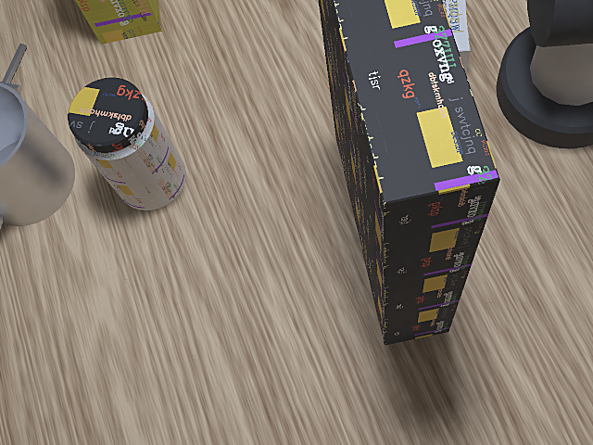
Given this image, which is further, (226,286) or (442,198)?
(226,286)

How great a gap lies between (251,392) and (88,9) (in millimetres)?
382

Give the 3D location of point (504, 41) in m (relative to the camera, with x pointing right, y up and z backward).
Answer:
(0.193, 0.168, -0.691)

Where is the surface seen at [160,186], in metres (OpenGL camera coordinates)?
(-0.115, 0.030, -0.630)

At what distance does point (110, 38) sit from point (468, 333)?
1.452 feet

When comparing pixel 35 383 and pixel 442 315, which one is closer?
pixel 442 315

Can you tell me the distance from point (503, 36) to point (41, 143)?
0.426 meters

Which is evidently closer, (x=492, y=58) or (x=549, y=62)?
(x=549, y=62)

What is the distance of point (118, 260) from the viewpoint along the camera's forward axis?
2.140ft

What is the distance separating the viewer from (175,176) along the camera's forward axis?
2.107 ft

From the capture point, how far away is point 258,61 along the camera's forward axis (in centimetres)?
71.3

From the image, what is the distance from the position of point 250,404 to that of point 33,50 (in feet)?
1.381

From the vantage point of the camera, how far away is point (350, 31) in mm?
366

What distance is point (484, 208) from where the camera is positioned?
1.172ft

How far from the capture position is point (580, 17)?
498mm

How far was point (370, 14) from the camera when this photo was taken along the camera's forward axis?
0.368m

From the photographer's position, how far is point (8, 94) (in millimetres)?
623
